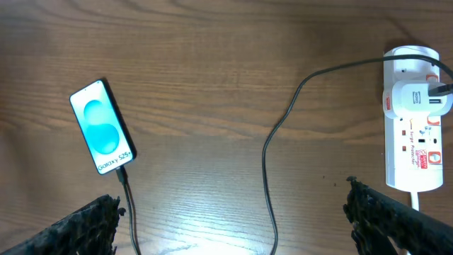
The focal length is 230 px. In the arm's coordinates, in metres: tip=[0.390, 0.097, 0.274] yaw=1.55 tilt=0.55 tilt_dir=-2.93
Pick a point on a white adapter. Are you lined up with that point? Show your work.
White adapter: pixel (414, 110)
Where the gripper would land: (248, 166)
Gap right in the image ≈ 0.208 m
Gap up in the image ≈ 0.076 m
Image right, in the arm's axes = (cos(yaw), sin(yaw)) = (cos(1.55), sin(1.55)) = (0.021, 1.000)
Image up, in the arm's axes = (-sin(yaw), cos(yaw)) = (-1.000, 0.021)
Move = gap right * image right + gap up * image up = 0.208 * (0.021, 1.000) + 0.076 * (-1.000, 0.021) = (-0.072, 0.210) m
Target = tip + move = (0.390, 0.097) + (-0.072, 0.210) = (0.318, 0.307) m
Length of the move = sqrt((-0.072)^2 + 0.210^2) = 0.222 m
Lined up (within 0.02 m)? 0.222 >= 0.02, so no
